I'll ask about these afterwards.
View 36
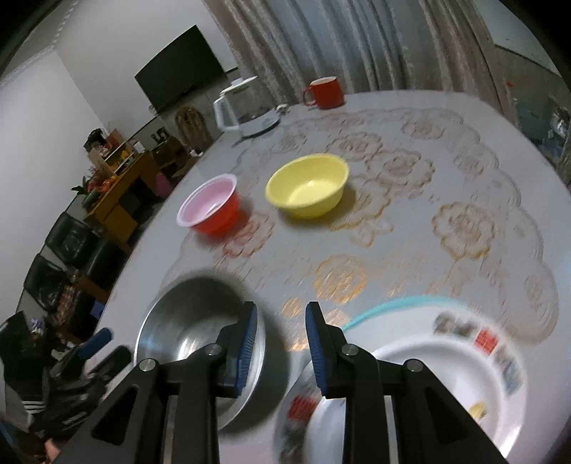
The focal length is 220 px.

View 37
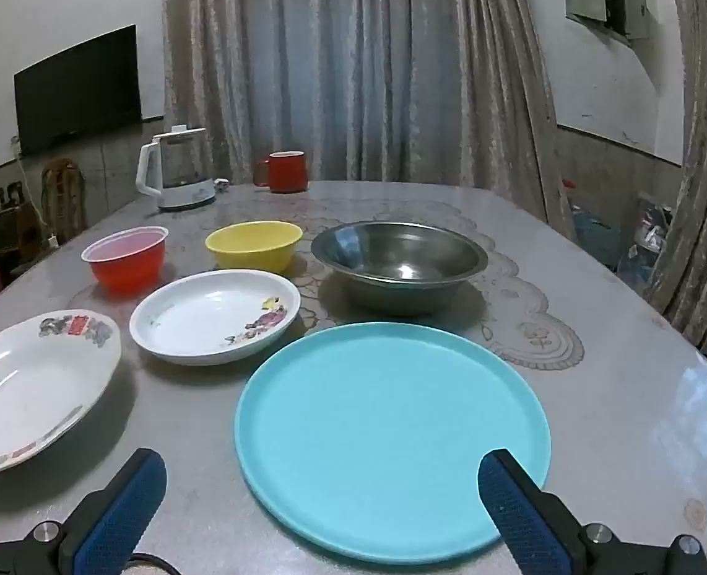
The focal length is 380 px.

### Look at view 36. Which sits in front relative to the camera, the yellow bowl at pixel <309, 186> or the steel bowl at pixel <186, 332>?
The steel bowl, it seems.

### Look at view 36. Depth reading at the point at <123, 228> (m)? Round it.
It's roughly 2.17m from the lens.

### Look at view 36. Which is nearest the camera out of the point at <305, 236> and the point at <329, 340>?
the point at <329, 340>

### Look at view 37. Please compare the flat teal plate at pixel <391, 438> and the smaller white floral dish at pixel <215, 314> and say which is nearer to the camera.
The closer one is the flat teal plate.

